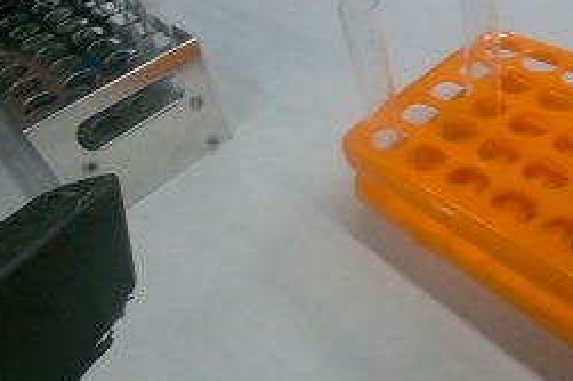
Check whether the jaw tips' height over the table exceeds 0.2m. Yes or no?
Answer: No
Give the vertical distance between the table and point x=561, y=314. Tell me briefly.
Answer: It's 0.026m up.
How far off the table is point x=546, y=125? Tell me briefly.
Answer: Its height is 0.047m.
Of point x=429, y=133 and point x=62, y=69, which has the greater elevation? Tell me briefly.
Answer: Point x=62, y=69 is higher.
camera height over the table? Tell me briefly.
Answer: The camera is at 0.202m.
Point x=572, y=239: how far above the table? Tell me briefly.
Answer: Its height is 0.045m.
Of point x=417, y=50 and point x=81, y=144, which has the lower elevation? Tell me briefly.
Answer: Point x=417, y=50 is lower.
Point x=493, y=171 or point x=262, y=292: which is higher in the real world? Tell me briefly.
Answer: Point x=493, y=171 is higher.
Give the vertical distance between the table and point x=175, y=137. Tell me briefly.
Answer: It's 0.024m up.
